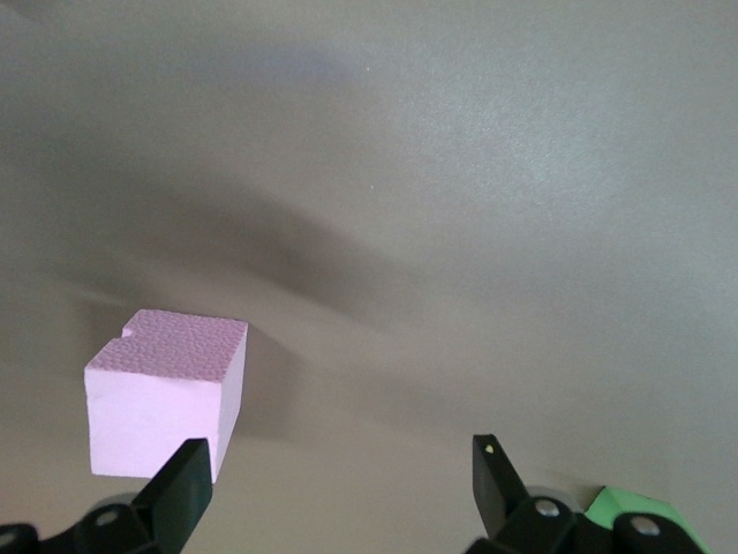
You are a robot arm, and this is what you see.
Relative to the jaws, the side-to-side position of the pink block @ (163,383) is 3in to the left.
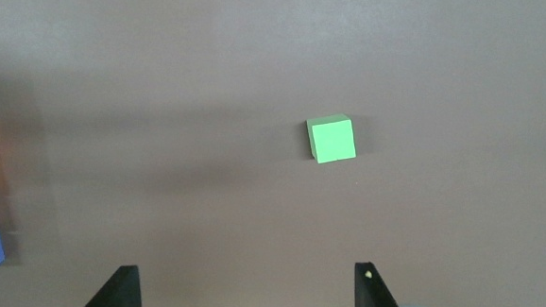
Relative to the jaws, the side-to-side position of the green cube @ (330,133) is 4in to the right.
